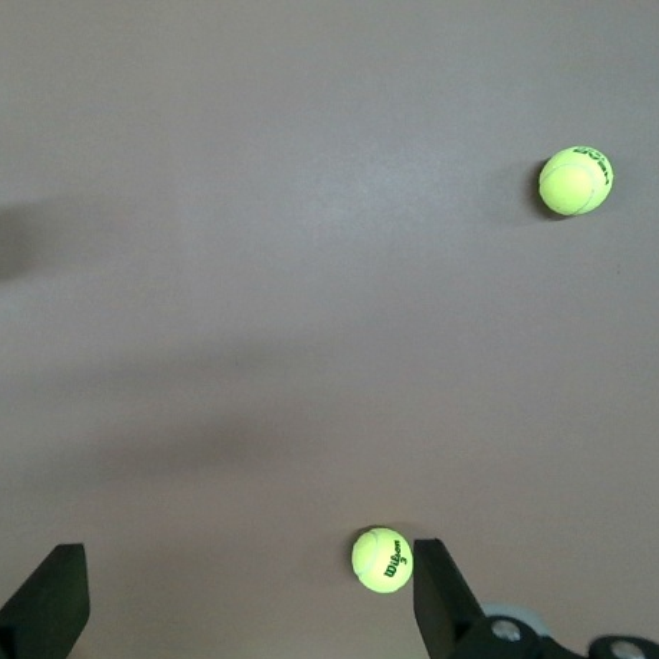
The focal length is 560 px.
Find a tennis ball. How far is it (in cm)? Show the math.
Pixel: (576, 178)
Endpoints: (575, 147), (575, 214)
Span in pixels = 214 - 147 = 67 px
True span: about 6.5 cm
Distance from the camera = focal length * true span / span in pixels = 560 * 6.5 / 67 = 54.3 cm
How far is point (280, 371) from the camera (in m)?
0.630
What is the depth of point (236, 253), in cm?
61.0
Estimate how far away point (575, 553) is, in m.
0.657
